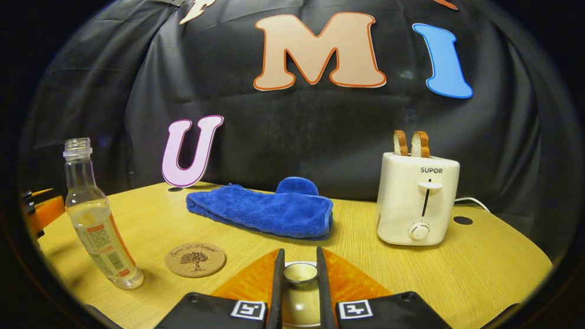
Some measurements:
The cream teacup lid located at x=301, y=301 or the white toaster located at x=418, y=200: which one is farther away from the camera?
Options: the white toaster | the cream teacup lid
=> the white toaster
Distance of the point at x=429, y=174 from the lens?
Options: 14.1in | 8.9in
=> 8.9in
Which is further off, the folded blue towel located at x=264, y=209 or the round cork coaster located at x=195, y=260?
Options: the folded blue towel | the round cork coaster
=> the folded blue towel
What's the straight distance from the cream teacup lid located at x=301, y=301 over to the round cork coaster located at x=195, y=260?
Options: 7.7in | 14.5in
=> 7.7in
please estimate depth for the point at x=359, y=78
Options: 10.0in | 17.6in | 5.7in | 30.9in
=> 17.6in
Depth to the point at x=307, y=286, please.
Options: 8.2in | 4.1in
=> 4.1in
Need depth of the point at x=411, y=93 from the camera.
Options: 16.3in | 24.6in
=> 16.3in
